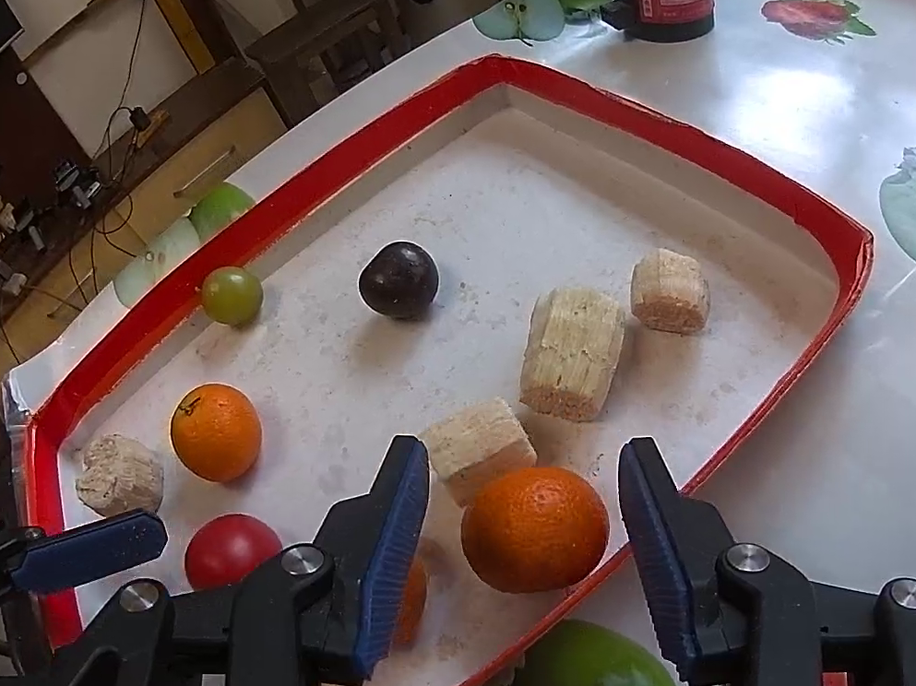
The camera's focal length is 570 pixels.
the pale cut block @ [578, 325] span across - 1.0 inches
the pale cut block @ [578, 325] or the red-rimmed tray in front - the pale cut block
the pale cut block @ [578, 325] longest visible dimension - 1.5 inches
